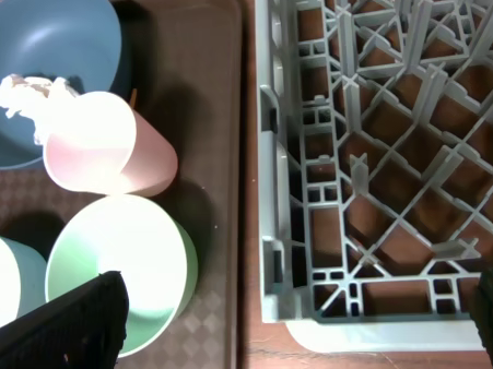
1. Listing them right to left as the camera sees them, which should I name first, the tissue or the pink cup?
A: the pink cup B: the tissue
A: the pink cup
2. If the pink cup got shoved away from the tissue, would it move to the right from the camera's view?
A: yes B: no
A: yes
